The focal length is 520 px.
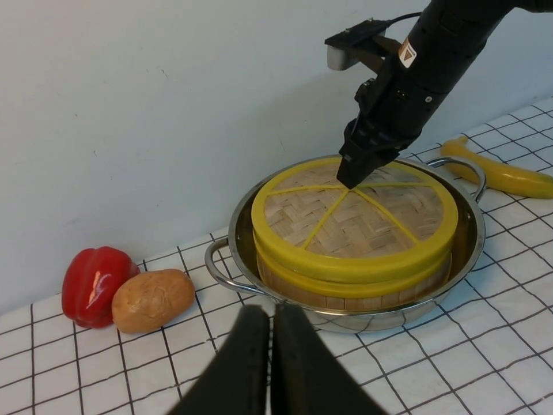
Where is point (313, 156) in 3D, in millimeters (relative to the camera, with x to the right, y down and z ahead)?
(52, -71, 726)

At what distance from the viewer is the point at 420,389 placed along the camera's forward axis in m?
0.490

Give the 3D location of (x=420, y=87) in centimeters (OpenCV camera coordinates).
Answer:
(11.9, -9.9, 43.9)

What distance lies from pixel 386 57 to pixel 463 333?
0.287 metres

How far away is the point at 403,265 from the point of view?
494 mm

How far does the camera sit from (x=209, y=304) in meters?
0.602

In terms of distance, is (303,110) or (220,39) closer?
(220,39)

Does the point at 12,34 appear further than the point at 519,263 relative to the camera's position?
No

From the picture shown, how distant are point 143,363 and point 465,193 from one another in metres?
0.408

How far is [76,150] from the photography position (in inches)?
22.31

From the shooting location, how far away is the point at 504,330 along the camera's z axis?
0.538 meters

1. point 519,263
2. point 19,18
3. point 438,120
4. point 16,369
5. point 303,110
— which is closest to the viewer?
point 19,18

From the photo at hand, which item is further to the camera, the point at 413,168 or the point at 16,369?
the point at 413,168

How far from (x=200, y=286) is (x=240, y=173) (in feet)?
0.523

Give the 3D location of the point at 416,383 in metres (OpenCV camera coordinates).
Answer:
(0.132, 0.166, 0.495)

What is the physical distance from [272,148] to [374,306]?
0.274m

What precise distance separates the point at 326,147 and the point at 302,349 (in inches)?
25.52

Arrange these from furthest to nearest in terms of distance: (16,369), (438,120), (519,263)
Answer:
(438,120), (519,263), (16,369)

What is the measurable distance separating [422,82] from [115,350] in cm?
41.3

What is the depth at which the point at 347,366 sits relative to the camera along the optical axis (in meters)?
0.513

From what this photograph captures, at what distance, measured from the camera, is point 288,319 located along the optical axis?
10.6 cm

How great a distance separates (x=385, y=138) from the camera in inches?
18.71

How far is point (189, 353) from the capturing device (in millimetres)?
549
